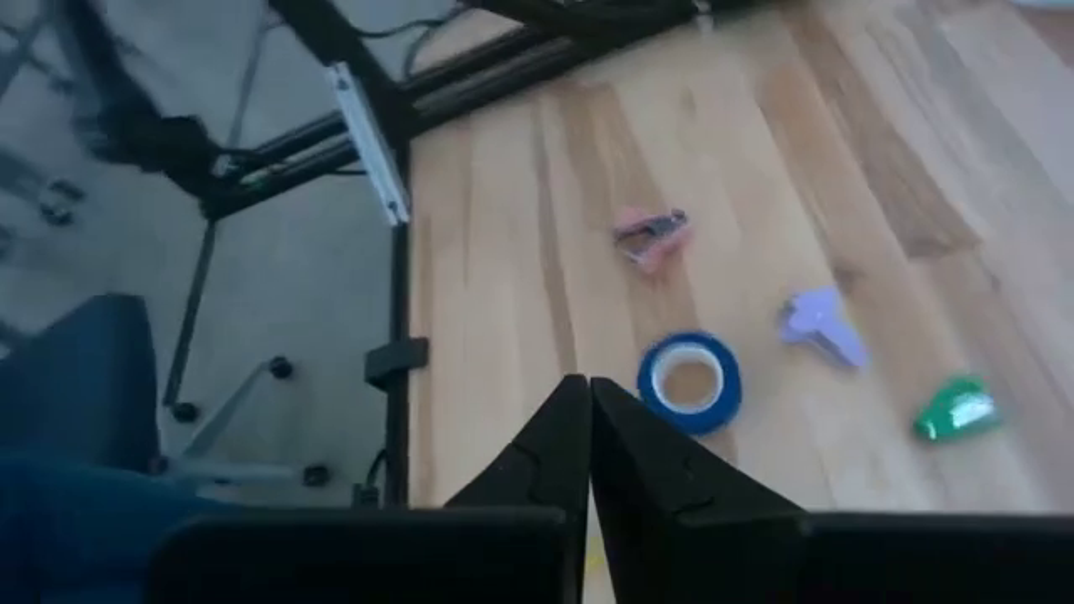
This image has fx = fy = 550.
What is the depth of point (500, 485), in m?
0.064
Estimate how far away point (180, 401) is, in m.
1.797
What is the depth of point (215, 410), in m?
1.708
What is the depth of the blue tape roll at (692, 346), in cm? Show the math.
Actual span ≈ 6.1 cm
Edge pixels: (638, 383), (740, 383)
Apparent span = 740 - 638 = 102 px
Depth = focal length × actual span / apparent span = 550 × 6.1 / 102 = 32.9 cm
